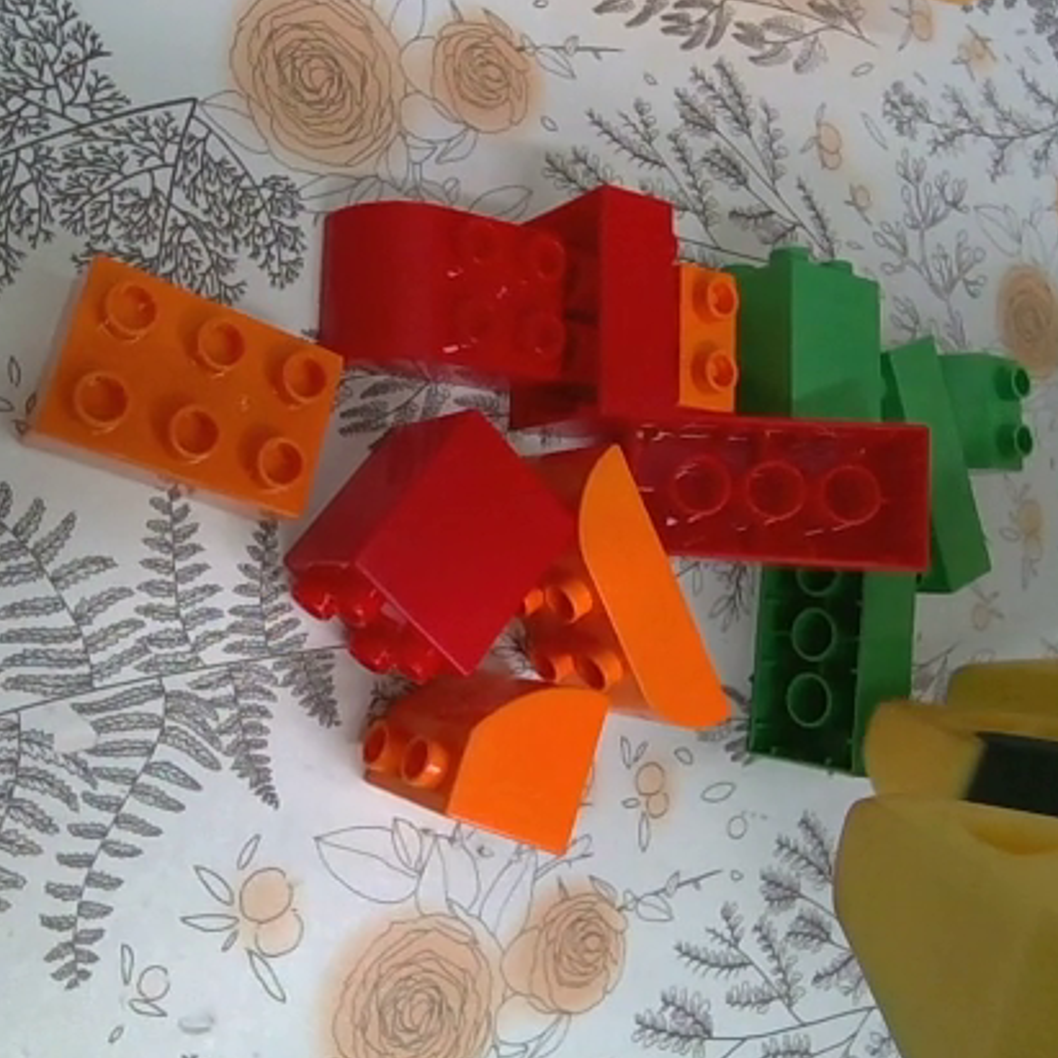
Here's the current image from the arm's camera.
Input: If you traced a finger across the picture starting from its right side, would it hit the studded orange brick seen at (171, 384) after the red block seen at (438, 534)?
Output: yes
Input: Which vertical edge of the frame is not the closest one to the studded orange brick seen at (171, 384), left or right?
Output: right
